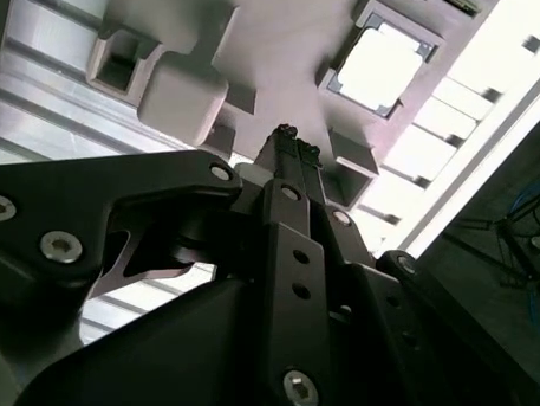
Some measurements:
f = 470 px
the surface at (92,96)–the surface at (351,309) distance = 11.5 inches.
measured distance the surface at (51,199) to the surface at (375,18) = 10.0 inches.
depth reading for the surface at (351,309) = 3.8 inches.
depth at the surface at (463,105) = 13.1 inches.
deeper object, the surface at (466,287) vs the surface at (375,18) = The surface at (466,287).
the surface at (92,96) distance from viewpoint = 13.0 inches.
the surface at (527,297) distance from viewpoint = 61.0 inches.
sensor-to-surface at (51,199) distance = 3.1 inches.
